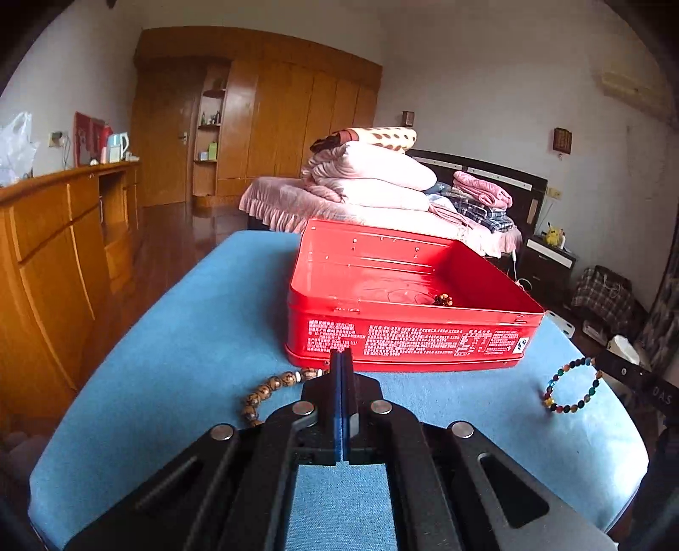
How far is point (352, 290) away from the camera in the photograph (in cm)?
33.4

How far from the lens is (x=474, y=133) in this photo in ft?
7.41

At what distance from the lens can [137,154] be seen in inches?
93.83

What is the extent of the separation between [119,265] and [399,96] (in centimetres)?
389.0

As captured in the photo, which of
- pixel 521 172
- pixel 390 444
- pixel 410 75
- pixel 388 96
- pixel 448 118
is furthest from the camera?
pixel 388 96

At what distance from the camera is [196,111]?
8.212 feet

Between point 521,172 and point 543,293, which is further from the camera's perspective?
point 521,172

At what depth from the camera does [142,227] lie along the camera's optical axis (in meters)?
1.80

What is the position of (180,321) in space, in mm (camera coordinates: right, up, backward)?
(-157, -32, -223)

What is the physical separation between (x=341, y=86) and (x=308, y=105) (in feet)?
2.07

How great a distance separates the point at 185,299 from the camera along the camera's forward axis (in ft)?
0.84

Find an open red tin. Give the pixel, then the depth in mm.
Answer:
(407, 334), 192 mm

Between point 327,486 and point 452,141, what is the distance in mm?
3322

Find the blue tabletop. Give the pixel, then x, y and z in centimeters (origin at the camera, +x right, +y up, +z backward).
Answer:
[178,360], at (-13.3, -5.9, -17.9)

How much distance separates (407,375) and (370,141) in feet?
3.99

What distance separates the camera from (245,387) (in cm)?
17.4

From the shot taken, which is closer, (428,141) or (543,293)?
(543,293)

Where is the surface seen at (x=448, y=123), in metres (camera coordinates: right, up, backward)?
(1.308, 2.008, -2.489)

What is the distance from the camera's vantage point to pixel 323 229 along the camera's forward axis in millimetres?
378

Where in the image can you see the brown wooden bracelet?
(276, 383)
